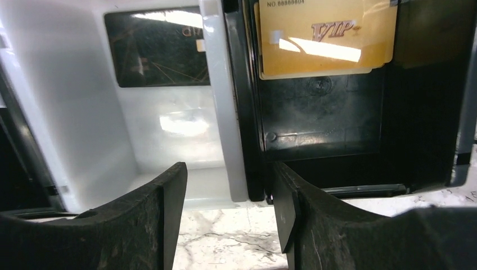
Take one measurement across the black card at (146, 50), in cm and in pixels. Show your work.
True span ≈ 7.1 cm
Edge pixels: (112, 53), (197, 46)
Span in pixels = √((197 − 112)² + (53 − 46)²) = 85 px
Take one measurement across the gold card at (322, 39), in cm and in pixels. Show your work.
True span ≈ 9.5 cm
Edge pixels: (259, 39), (393, 39)
Span in pixels = 393 − 259 = 134 px
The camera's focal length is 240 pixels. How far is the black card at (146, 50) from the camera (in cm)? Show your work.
Distance = focal length × true span / span in pixels = 240 × 7.1 / 85 = 20.0 cm
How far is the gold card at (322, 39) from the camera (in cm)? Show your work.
Distance = focal length × true span / span in pixels = 240 × 9.5 / 134 = 17.0 cm
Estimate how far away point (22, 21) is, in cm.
13.3
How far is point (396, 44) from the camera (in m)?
0.17
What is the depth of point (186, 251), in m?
0.27
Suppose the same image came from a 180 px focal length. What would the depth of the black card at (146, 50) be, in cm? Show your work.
Distance = focal length × true span / span in pixels = 180 × 7.1 / 85 = 15.0 cm
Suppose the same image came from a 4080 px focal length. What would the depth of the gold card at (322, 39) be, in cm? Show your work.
Distance = focal length × true span / span in pixels = 4080 × 9.5 / 134 = 289.3 cm
